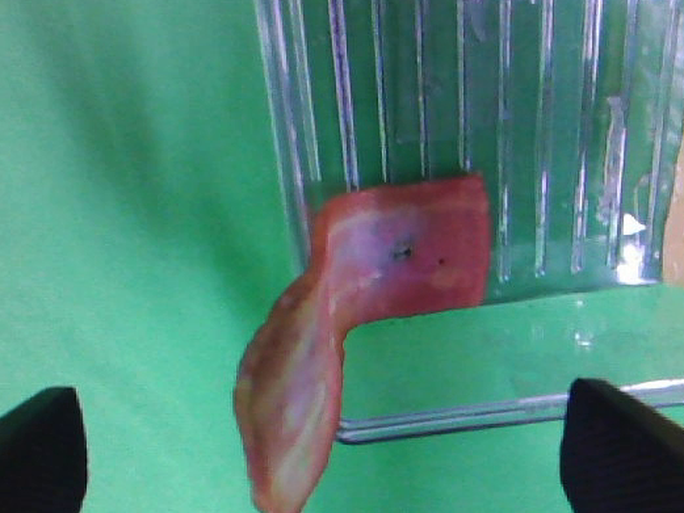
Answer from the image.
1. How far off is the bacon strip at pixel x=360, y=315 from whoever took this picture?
approx. 19.2 centimeters
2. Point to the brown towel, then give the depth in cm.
I can't answer that: there isn't a brown towel in the photo.
